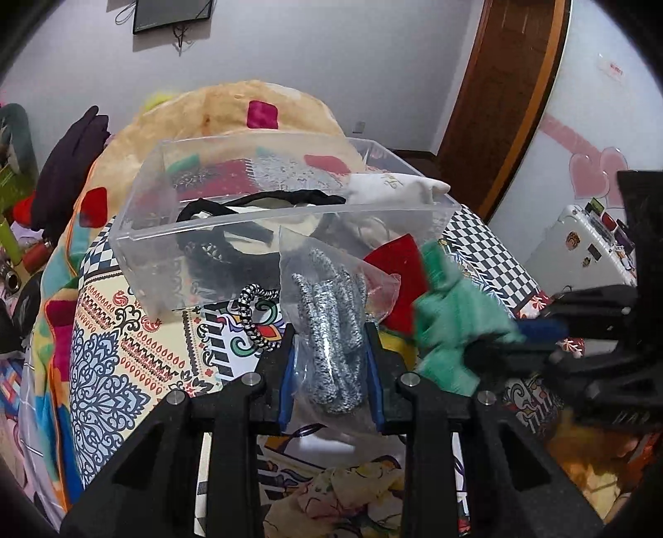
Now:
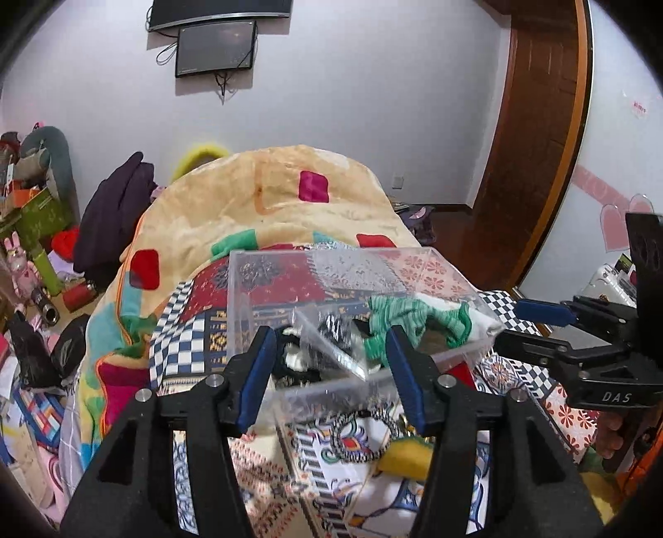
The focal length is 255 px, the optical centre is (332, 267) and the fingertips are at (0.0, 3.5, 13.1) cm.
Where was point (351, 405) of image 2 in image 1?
[269, 281]
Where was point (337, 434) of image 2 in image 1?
[251, 318]
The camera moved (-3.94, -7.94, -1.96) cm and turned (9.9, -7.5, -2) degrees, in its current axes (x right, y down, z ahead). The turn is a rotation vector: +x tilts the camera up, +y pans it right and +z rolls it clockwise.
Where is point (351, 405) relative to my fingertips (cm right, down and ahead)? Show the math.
Same point in image 1: (269, 281)
Lens distortion: too large to triangulate
Depth ≈ 18.8 cm
Right of the camera ≈ 1.6 cm
Down from the camera ≈ 11.4 cm
Offset = (right, down, depth) - fingertips = (1.6, 11.4, 18.8) - (0.0, 3.5, 13.1) = (1.6, 7.9, 5.7) cm
If I closed now, would that point be between the fingertips? no
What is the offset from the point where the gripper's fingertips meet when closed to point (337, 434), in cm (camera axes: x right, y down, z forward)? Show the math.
Same point in image 1: (251, 318)
Lens distortion: too large to triangulate
Depth ≈ 18.4 cm
Right of the camera ≈ 0.4 cm
Down from the camera ≈ 14.3 cm
Offset = (right, down, depth) - fingertips = (0.4, 14.3, 18.4) - (0.0, 3.5, 13.1) = (0.4, 10.8, 5.3) cm
If I closed now, would that point be between the fingertips? no
